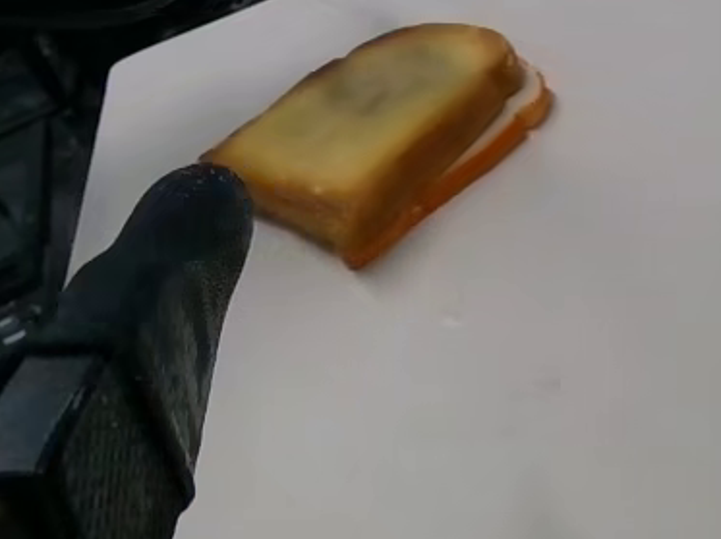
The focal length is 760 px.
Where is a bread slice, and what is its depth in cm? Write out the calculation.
Pixel: (393, 128)
Endpoints: (275, 219), (504, 39)
Size in pixels = sqrt((504 - 275)^2 + (219 - 39)^2) = 291 px
Real size ≈ 14.1 cm
Distance = focal length * real size / size in pixels = 760 * 14.1 / 291 = 36.8 cm
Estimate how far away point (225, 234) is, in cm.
9.2
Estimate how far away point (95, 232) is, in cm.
39.4
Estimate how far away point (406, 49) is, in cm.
40.6
